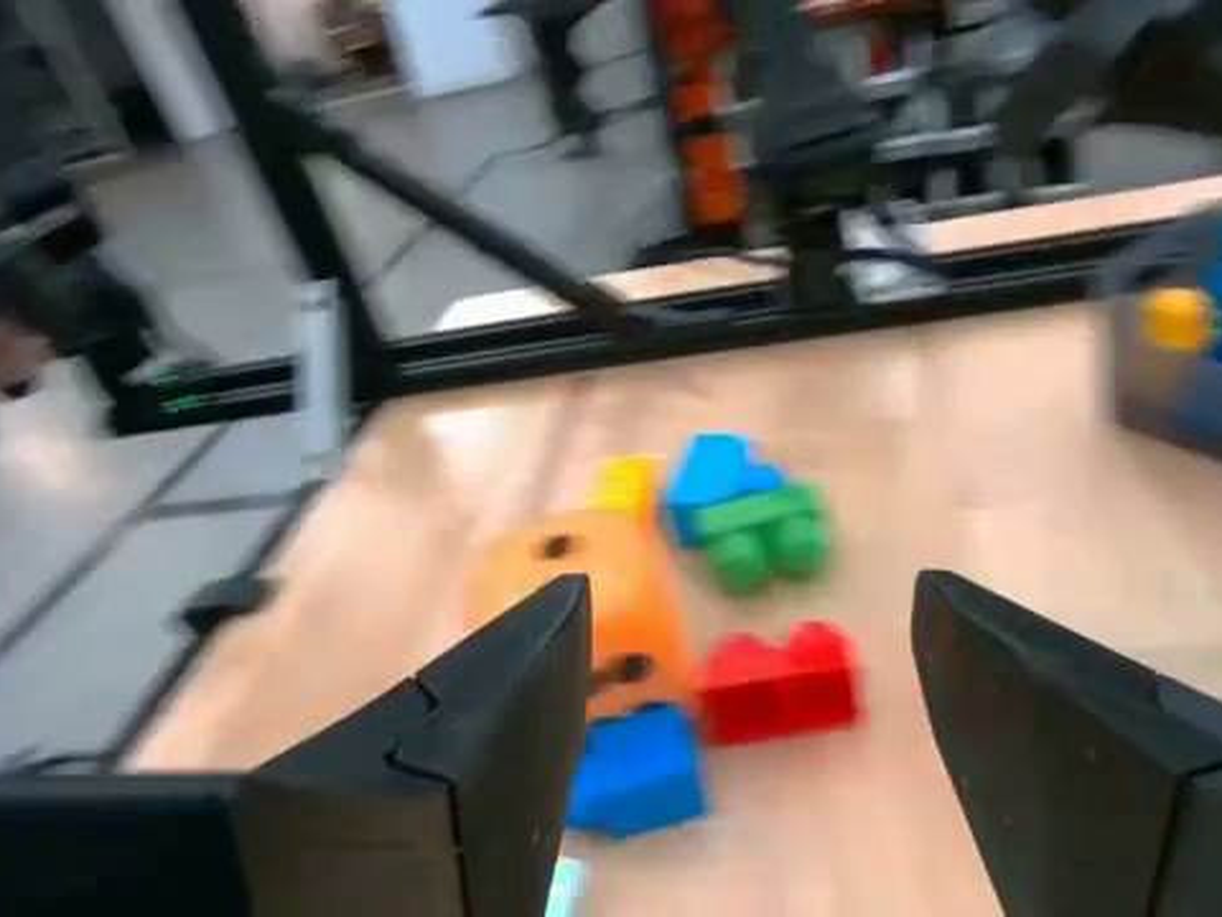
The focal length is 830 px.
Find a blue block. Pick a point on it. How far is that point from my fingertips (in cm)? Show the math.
Where the fingertips would meet: pixel (750, 601), depth: about 10.9 cm
Blue block: pixel (635, 790), depth: about 30.1 cm
Ahead = object depth - fingertip depth = 30.1 - 10.9 = 19.2 cm
Right of the fingertips: about -2.4 cm
Down from the fingertips: about 10.2 cm
Distance = sqrt(ahead^2 + right^2 + down^2) = sqrt(19.2^2 + (-2.4)^2 + 10.2^2) = 21.9 cm
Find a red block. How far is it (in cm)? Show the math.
Pixel: (777, 689)
Edges: (700, 695), (853, 670)
Size in pixels = sqrt((853 - 700)^2 + (695 - 670)^2) = 155 px
Real size: about 6.1 cm
Distance from the camera = focal length * real size / size in pixels = 830 * 6.1 / 155 = 32.7 cm
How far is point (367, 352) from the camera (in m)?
0.654
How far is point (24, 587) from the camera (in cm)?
210.3
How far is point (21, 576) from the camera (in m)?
2.155
